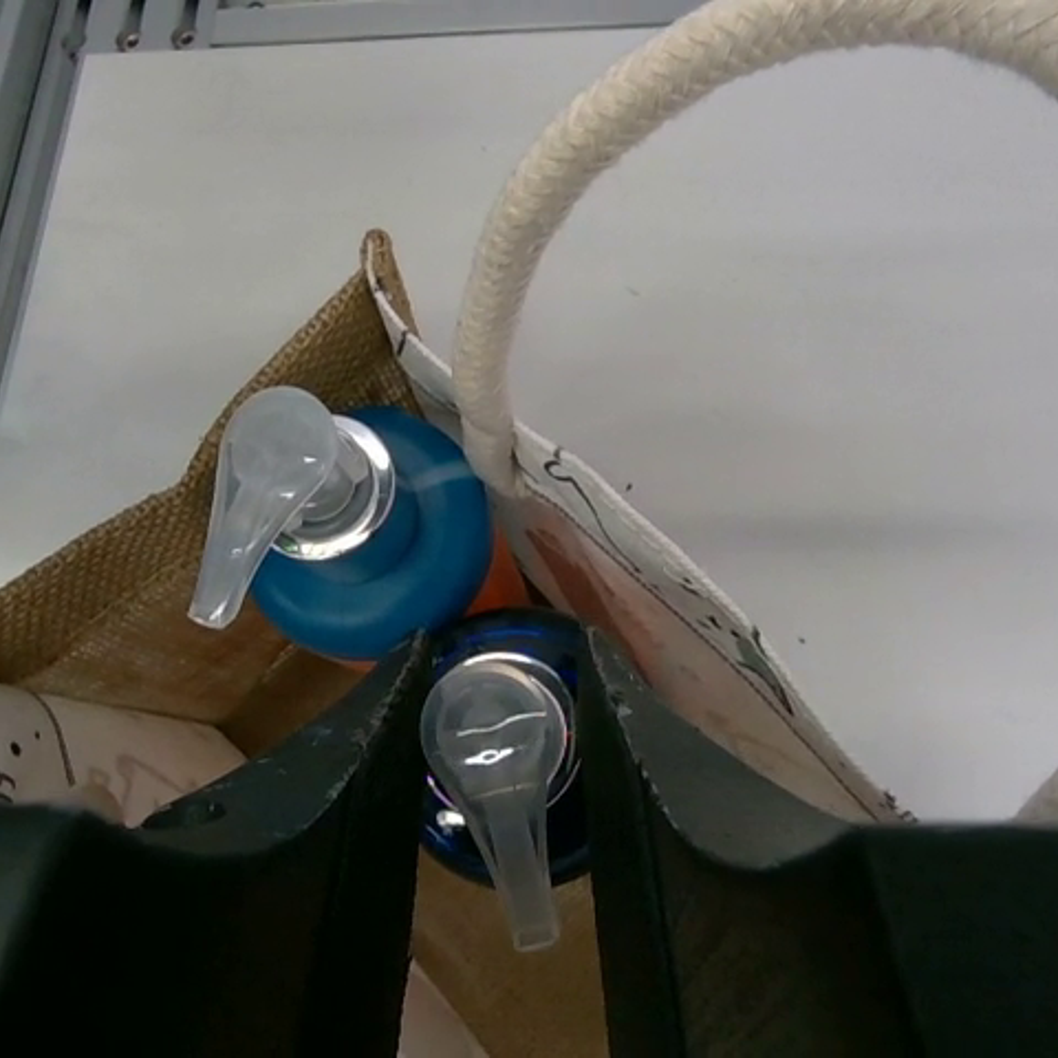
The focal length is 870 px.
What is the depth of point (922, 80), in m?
0.363
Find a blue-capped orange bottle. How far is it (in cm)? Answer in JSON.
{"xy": [351, 519], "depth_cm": 15.7}
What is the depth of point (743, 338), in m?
0.336
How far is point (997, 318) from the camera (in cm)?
32.9
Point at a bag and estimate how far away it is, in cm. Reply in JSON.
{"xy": [87, 651], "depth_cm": 19.5}
